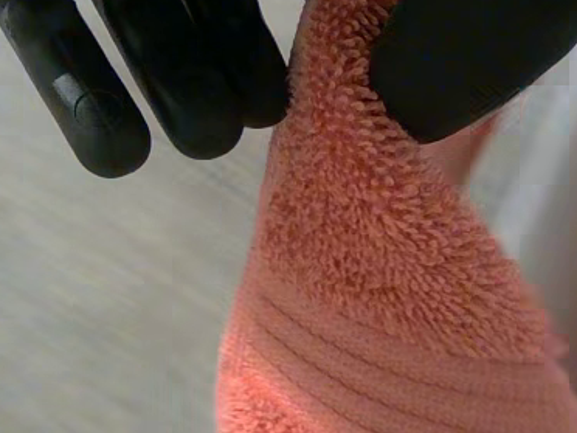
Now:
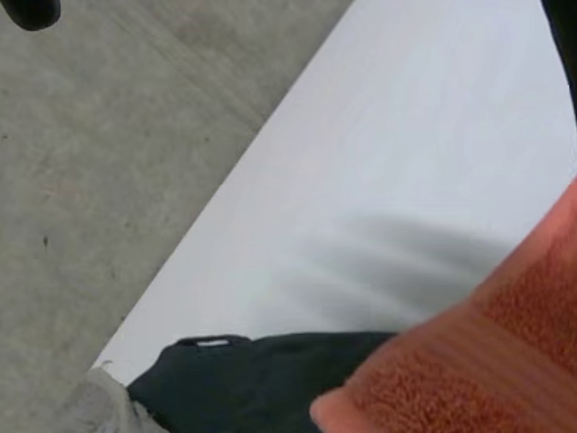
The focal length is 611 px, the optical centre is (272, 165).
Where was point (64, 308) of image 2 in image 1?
out of view
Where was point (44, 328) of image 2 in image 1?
out of view
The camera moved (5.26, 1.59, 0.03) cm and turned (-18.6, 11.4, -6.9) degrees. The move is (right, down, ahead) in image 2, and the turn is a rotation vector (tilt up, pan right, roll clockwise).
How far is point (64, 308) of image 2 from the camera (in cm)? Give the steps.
In image 1: out of view, so can't triangulate
Depth by eye ≈ 54.2 cm
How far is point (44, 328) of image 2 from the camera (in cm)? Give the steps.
In image 1: out of view, so can't triangulate
Depth by eye ≈ 53.6 cm
